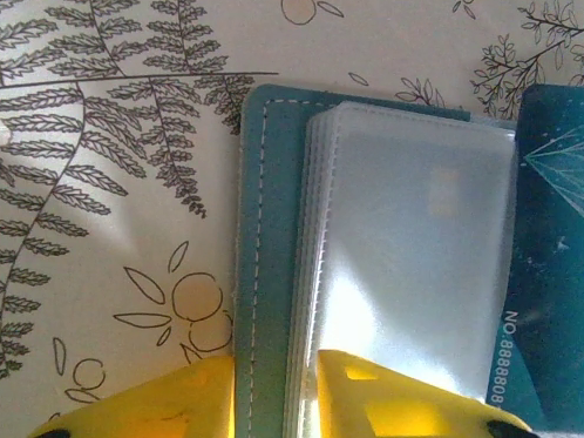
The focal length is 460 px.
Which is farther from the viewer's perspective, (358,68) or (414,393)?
(358,68)

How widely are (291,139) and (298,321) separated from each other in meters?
0.038

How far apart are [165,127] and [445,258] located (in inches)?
2.71

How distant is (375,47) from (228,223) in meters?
0.056

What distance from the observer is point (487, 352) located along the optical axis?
0.116 meters

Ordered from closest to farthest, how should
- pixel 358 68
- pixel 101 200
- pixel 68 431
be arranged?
pixel 68 431, pixel 101 200, pixel 358 68

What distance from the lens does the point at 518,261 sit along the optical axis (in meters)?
0.111

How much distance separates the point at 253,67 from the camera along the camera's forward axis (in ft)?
0.316

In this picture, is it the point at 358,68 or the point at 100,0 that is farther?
the point at 358,68

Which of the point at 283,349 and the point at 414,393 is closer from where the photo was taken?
the point at 414,393

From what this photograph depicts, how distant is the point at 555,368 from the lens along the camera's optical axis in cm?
10.9

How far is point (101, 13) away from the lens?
82mm

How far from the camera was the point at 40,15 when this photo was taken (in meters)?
0.078

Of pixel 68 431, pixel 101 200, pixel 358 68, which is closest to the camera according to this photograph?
pixel 68 431

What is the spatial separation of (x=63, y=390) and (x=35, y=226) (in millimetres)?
31

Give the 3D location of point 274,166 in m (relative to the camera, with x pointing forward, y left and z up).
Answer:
(0.094, 0.004, 0.011)

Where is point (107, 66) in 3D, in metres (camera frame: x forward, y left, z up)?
(0.083, 0.035, 0.029)

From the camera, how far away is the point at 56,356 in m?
0.082

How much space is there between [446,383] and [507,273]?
0.030 metres

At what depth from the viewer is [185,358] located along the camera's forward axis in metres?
0.092

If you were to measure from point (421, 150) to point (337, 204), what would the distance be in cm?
2.3

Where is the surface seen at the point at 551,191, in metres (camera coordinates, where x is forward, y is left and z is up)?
(0.107, -0.060, 0.006)

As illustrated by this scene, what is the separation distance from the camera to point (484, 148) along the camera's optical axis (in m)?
0.107
